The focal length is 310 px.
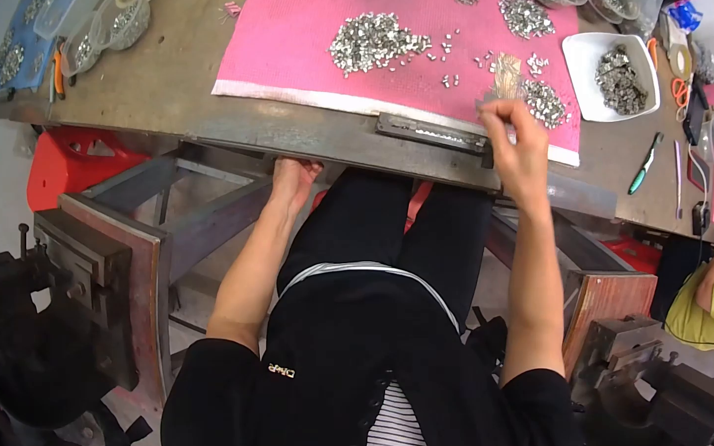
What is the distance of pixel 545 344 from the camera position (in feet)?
1.02

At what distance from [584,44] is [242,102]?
0.53 meters

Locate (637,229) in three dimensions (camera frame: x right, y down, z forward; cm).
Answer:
(144.8, 7.0, 108.6)

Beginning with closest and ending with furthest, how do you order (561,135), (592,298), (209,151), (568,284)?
(561,135), (592,298), (568,284), (209,151)

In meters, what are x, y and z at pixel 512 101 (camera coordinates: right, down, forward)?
(0.161, -0.127, 0.271)

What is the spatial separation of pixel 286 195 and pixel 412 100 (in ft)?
0.74

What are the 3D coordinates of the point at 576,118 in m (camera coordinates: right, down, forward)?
(0.330, -0.157, 0.353)

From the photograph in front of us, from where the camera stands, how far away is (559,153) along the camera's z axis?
14.19 inches

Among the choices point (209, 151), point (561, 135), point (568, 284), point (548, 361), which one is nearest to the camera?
point (548, 361)

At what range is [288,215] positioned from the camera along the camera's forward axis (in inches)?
17.75

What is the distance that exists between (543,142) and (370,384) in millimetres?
284

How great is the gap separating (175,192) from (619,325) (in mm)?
1361

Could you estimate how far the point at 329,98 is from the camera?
0.34 metres

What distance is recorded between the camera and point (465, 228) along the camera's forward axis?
508 mm

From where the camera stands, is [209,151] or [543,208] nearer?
[543,208]

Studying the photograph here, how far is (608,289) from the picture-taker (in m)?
0.45

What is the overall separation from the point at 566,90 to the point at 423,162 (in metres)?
0.26

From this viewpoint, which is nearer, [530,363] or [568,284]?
[530,363]

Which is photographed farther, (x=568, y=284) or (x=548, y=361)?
(x=568, y=284)

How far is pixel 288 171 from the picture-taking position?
1.449 ft

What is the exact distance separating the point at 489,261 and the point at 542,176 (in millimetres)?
680

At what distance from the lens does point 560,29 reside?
0.33 m

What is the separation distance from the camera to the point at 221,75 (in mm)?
327
